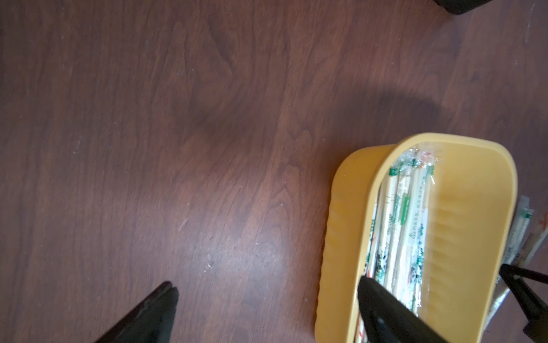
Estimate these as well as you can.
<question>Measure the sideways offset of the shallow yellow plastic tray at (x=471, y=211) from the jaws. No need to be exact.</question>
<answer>0.21 metres right</answer>
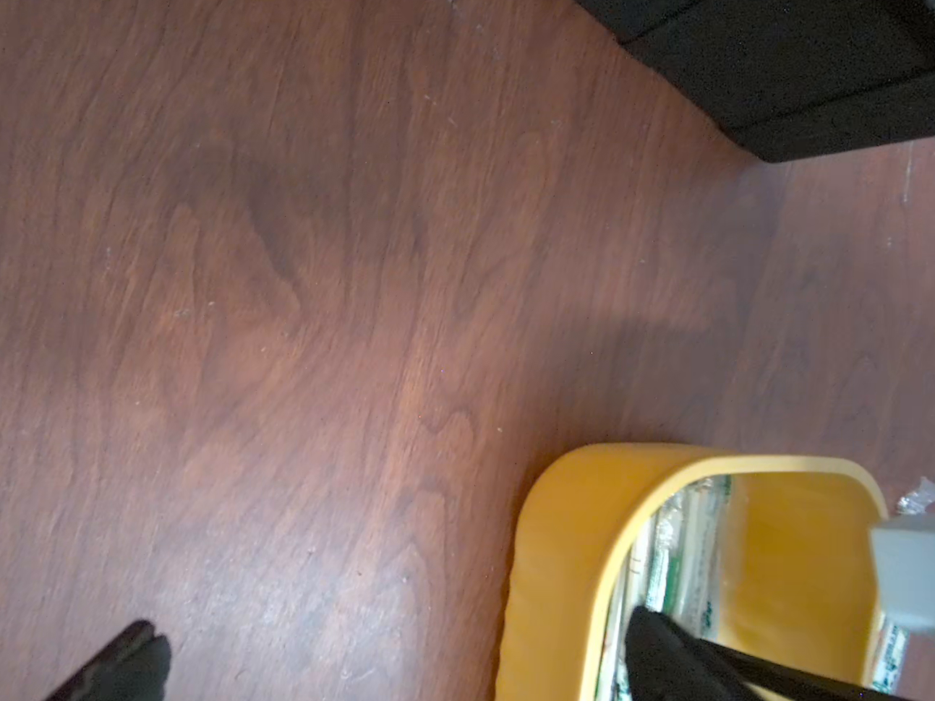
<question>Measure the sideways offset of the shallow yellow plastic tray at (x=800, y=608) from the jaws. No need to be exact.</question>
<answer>0.19 metres right</answer>
